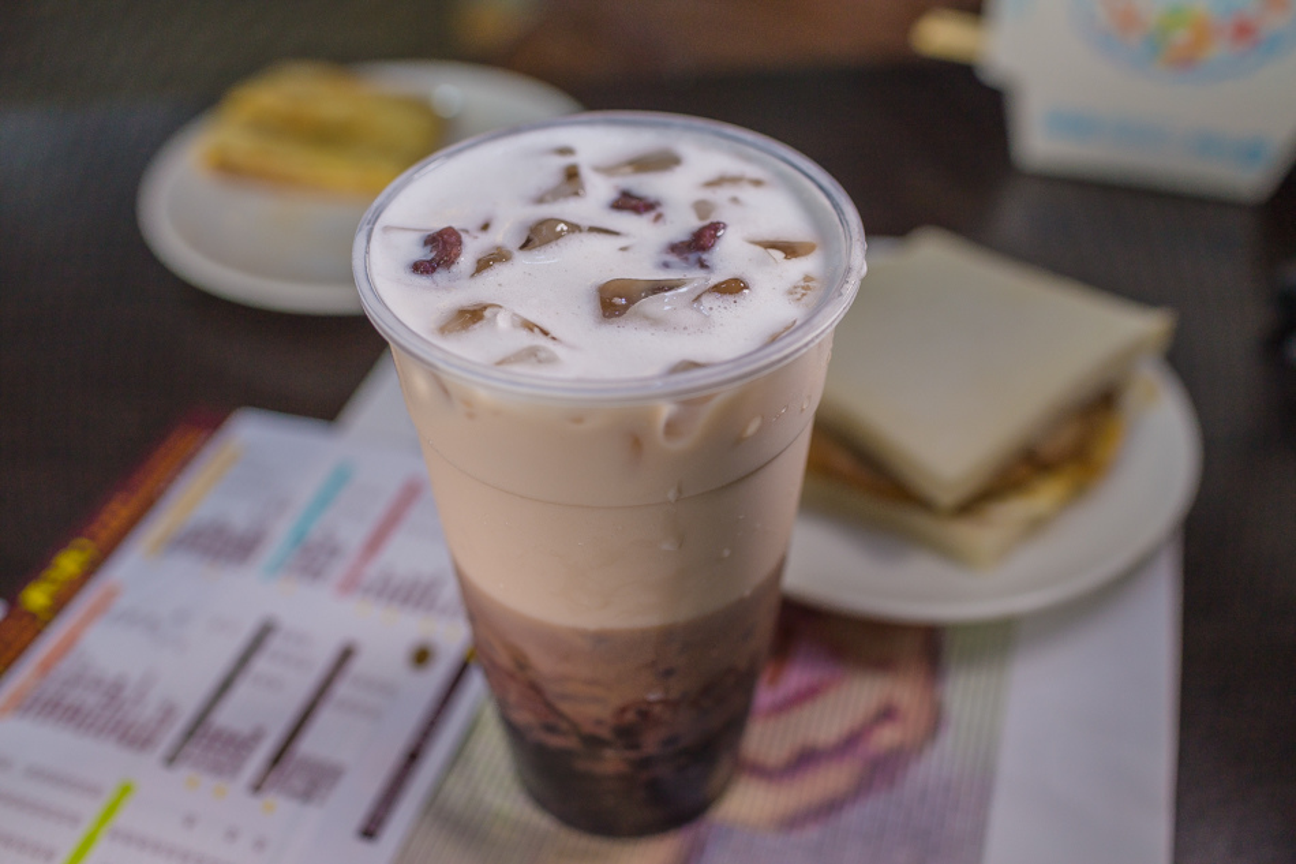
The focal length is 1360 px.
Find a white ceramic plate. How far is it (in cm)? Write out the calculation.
Location: (296, 221)
Edge pixels: (169, 266), (550, 86)
Size in pixels = sqrt((550 - 169)^2 + (266 - 86)^2) = 421 px
Actual size: about 14.1 cm
Depth = focal length * actual size / size in pixels = 1360 * 14.1 / 421 = 45.5 cm
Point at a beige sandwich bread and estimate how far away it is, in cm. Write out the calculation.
Location: (974, 395)
Edge pixels: (805, 493), (1165, 310)
Size in pixels = sqrt((1165 - 805)^2 + (493 - 310)^2) = 404 px
Actual size: about 11.3 cm
Depth = focal length * actual size / size in pixels = 1360 * 11.3 / 404 = 38.0 cm
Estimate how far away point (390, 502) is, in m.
0.368
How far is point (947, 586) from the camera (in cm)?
33.9
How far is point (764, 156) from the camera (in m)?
0.268
